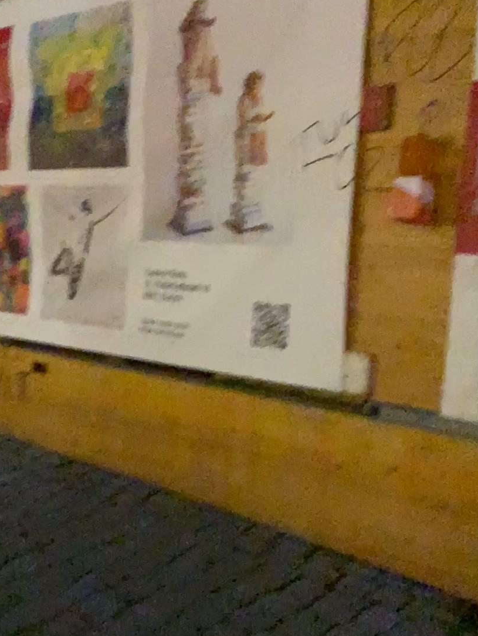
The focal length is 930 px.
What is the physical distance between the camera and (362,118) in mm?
3060

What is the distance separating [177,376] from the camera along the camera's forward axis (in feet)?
12.0

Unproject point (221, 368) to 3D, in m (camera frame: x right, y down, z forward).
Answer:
(-0.07, 0.19, 3.52)

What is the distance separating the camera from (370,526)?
9.97ft

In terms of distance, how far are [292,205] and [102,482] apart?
53.7 inches

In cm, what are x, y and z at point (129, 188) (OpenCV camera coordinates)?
(-44, -53, 378)

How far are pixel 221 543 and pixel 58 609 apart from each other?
27.3 inches

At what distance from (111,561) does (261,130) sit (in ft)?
5.14

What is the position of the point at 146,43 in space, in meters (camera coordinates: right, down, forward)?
(-0.36, -1.08, 3.67)

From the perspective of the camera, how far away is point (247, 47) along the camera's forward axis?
11.0ft

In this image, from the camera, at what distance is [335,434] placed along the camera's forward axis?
310cm

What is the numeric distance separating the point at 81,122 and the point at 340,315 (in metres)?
1.54

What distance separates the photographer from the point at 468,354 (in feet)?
9.28

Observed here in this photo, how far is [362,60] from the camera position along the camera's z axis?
3050 mm

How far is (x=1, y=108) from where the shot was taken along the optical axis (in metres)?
4.35

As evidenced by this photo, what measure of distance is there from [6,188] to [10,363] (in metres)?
0.82

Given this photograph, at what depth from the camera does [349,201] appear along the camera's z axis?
311 centimetres
